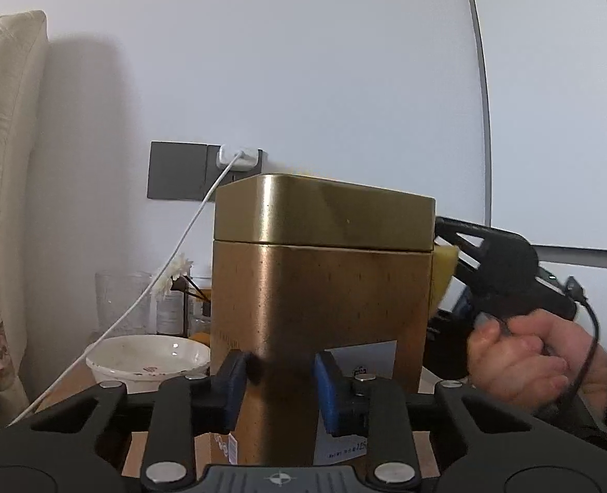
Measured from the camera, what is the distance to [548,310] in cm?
24.7

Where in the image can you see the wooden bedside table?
[73,381]

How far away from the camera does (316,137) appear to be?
24.53 inches

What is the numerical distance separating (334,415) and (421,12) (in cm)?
82.7

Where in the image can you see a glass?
(122, 298)

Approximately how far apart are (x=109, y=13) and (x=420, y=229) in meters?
0.640

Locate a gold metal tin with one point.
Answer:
[321,283]

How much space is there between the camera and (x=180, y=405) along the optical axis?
0.082m

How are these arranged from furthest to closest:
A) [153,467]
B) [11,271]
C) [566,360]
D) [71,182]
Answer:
[71,182]
[11,271]
[566,360]
[153,467]

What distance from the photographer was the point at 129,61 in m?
0.524

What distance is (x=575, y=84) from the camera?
19.30 inches

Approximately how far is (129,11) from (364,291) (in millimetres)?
642

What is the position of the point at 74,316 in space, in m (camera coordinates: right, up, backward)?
(-0.336, -0.100, -0.492)

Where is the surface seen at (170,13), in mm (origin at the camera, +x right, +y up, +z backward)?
(-217, 403, -545)

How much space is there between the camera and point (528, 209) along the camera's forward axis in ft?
1.936

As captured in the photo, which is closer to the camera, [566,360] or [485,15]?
[566,360]

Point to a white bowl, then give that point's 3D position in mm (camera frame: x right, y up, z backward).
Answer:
(147, 361), at (-176, -130, -401)

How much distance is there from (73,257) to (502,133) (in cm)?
76.2

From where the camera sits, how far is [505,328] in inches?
9.67

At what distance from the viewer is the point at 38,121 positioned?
18.40 inches

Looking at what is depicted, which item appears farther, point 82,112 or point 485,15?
point 485,15
